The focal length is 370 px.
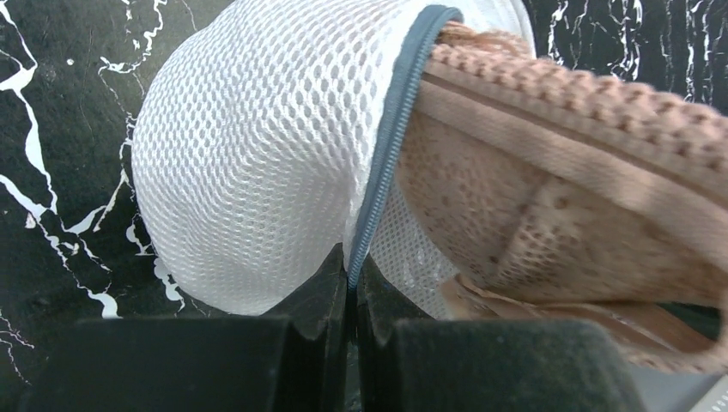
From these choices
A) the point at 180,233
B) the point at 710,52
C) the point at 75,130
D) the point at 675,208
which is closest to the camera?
the point at 675,208

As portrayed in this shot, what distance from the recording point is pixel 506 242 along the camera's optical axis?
4.05 inches

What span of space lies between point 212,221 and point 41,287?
0.120 metres

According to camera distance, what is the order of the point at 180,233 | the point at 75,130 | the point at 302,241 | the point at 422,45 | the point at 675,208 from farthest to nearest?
1. the point at 75,130
2. the point at 180,233
3. the point at 302,241
4. the point at 422,45
5. the point at 675,208

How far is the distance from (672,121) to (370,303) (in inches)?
2.75

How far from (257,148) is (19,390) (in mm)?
202

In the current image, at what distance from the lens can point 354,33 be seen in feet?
0.339

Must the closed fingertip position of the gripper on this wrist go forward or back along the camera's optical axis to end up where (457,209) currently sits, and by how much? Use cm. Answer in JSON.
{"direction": "back", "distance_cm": 4.1}

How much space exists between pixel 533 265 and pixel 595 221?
2.2cm

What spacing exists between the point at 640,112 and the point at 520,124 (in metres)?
0.022

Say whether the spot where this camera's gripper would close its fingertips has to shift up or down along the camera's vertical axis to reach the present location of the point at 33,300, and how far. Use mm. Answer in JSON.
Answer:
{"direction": "down", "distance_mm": 30}

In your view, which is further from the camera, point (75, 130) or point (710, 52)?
point (710, 52)

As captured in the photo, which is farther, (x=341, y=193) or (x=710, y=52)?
(x=710, y=52)

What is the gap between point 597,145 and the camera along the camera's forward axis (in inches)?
2.94

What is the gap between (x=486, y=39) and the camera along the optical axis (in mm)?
94

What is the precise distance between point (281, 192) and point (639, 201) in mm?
99

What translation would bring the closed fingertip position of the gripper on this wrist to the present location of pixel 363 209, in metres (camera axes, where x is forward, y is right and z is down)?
(-0.043, 0.004, -0.018)

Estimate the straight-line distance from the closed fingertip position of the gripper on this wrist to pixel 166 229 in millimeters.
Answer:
87

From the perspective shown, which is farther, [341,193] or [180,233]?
[180,233]

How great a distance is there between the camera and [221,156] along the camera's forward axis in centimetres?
13.4

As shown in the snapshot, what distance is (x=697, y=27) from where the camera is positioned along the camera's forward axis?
414 millimetres

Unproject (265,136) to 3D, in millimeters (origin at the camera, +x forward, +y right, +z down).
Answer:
(119, -29, -24)

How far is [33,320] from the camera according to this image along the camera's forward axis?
19.3cm

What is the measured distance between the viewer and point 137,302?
0.213 m

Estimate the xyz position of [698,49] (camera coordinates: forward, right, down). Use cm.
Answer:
(42.2, 39.2, -18.4)

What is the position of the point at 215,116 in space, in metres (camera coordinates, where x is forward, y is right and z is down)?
(0.133, -0.051, -0.034)

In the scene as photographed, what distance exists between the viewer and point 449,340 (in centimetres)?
3.3
